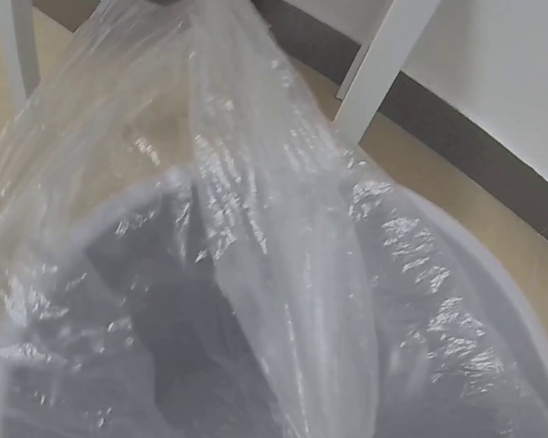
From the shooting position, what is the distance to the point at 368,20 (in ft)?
1.939

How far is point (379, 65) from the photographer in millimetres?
236

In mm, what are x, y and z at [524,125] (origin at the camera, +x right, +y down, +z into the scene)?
(412, -172, 525)

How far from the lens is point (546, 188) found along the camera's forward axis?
0.549 metres

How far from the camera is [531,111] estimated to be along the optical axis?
0.507 m

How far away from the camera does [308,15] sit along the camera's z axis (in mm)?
649

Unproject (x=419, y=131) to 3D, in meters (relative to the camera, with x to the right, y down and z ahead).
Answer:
(0.266, -0.169, 0.648)

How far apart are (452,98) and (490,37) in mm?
124

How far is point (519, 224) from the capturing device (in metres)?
0.598

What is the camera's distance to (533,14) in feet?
1.411

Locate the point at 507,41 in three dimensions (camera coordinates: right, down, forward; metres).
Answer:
(0.347, -0.290, 0.476)

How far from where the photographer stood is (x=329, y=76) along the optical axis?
69.2cm

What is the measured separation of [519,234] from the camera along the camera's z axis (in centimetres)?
58.0

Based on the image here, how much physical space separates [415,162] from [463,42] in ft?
0.723
